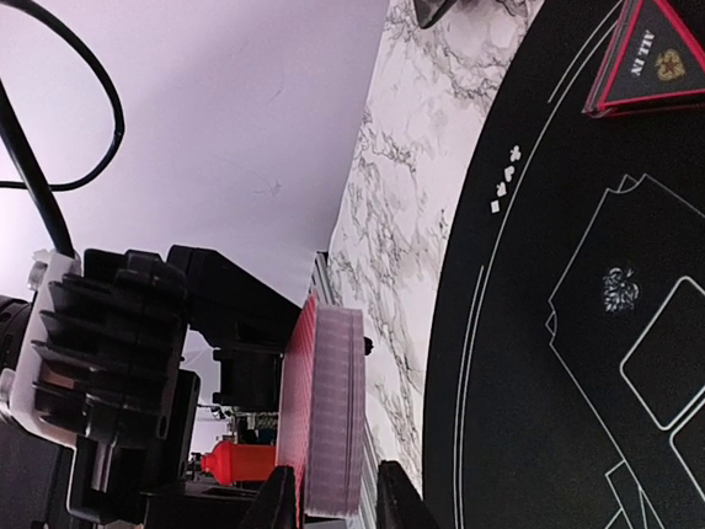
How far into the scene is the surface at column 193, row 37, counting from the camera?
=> Roughly 44.6 cm.
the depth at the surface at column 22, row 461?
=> Approximately 310.1 cm.
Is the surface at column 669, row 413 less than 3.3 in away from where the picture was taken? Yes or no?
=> no
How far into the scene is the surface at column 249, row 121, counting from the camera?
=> 52.7 cm or so.
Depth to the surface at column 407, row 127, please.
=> It's roughly 35.9 cm from the lens.
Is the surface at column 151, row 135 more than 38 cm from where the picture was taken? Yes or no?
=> yes
